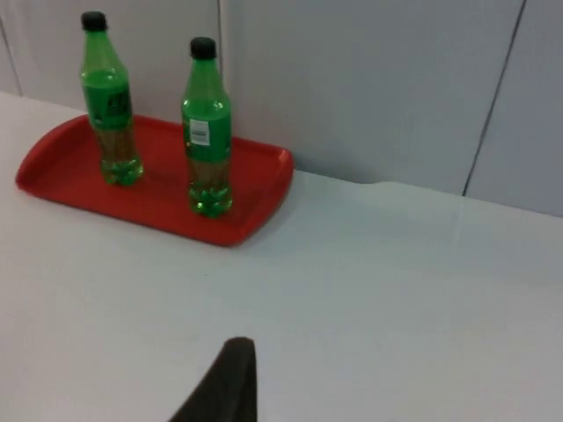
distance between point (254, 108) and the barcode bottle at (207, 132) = 198 mm
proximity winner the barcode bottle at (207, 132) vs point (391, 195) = the barcode bottle at (207, 132)
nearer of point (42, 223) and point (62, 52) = point (42, 223)
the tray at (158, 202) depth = 767 mm
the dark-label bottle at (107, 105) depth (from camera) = 711 mm
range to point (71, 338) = 579 mm
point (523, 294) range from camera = 668 mm
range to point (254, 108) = 848 mm
